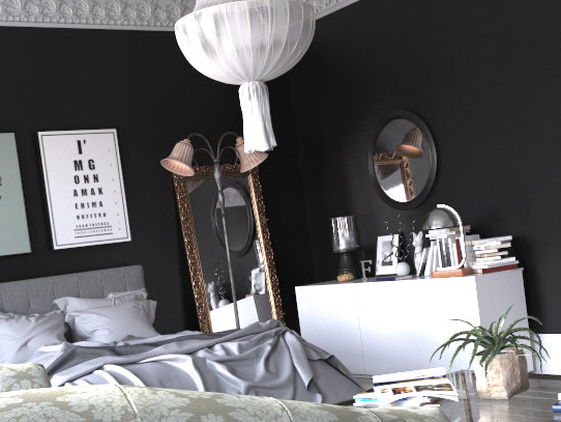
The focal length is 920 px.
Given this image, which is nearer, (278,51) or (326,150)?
(278,51)

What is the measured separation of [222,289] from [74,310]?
63.7 inches

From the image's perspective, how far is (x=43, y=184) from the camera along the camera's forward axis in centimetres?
819

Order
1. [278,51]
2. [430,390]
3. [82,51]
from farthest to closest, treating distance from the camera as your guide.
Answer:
1. [82,51]
2. [278,51]
3. [430,390]

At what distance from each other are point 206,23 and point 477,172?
145 inches

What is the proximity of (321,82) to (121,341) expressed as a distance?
3834mm

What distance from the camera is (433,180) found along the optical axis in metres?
8.24

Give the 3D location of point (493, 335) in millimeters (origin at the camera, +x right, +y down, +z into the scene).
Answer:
(918, 536, 3925)

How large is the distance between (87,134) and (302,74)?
2.46 meters

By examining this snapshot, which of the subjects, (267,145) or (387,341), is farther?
(387,341)

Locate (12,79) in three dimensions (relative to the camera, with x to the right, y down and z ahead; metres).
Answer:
(-2.35, -1.15, 8.19)

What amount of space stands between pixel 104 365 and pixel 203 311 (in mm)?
3018

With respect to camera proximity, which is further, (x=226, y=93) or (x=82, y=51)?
(x=226, y=93)

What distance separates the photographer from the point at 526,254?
749 centimetres

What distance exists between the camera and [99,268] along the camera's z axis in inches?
333

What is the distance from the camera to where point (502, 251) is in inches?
289

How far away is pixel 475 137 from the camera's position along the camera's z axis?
784 centimetres

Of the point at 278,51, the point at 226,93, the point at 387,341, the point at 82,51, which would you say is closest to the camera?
the point at 278,51

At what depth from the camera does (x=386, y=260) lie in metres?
8.77

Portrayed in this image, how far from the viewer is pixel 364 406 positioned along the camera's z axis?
4019mm

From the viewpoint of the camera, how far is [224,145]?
9.37 m

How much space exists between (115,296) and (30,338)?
45.7 inches

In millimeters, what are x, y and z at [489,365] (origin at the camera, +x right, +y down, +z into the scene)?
(871, 644, 3791)
